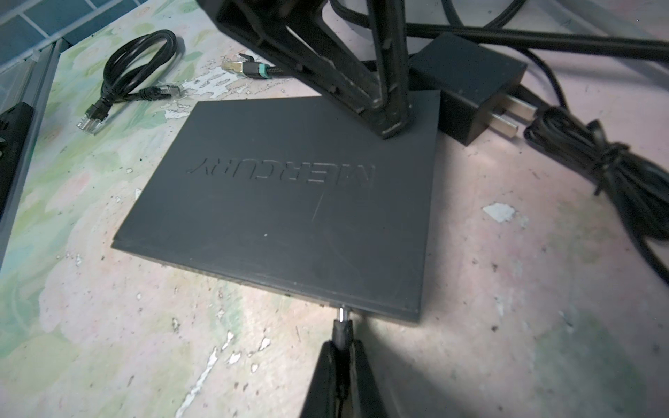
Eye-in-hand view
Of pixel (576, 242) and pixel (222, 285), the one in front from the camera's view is pixel (576, 242).
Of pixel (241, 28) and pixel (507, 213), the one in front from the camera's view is pixel (241, 28).
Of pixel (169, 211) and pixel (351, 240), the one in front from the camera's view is pixel (351, 240).
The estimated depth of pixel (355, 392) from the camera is 2.7 in.
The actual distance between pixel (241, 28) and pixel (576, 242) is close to 6.0 in.
